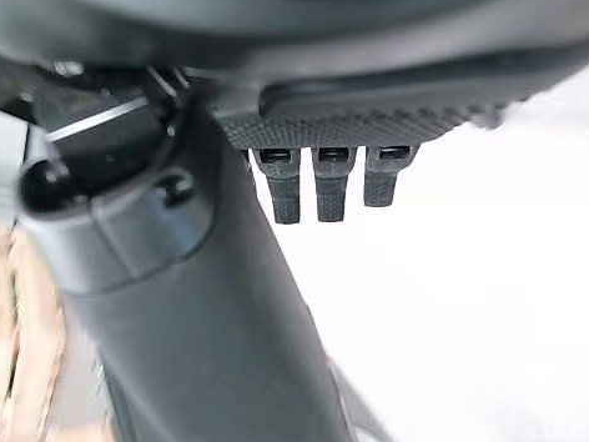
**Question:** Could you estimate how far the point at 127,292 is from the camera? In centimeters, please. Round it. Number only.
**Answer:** 5

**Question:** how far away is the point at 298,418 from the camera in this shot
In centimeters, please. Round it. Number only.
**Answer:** 7

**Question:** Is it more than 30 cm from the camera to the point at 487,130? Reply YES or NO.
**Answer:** YES.

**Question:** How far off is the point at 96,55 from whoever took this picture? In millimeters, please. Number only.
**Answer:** 48

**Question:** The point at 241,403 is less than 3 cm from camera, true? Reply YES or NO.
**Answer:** NO.

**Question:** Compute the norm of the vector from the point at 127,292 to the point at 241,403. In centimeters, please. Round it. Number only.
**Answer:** 3

